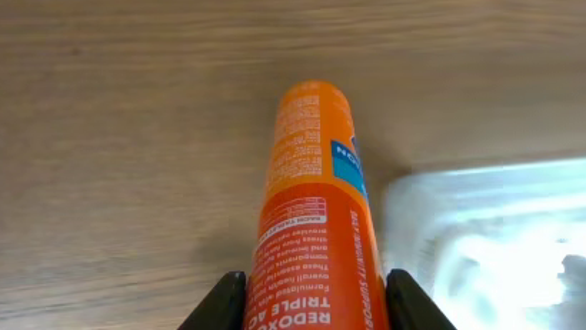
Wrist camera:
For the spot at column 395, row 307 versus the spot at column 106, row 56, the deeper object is the spot at column 106, row 56.
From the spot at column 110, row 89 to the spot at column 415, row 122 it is twenty centimetres.
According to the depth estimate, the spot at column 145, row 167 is thirty-two centimetres from the camera.
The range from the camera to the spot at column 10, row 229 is thirty-two centimetres.
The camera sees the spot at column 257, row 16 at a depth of twenty-nine centimetres.
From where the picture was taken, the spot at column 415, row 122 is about thirty-two centimetres away.
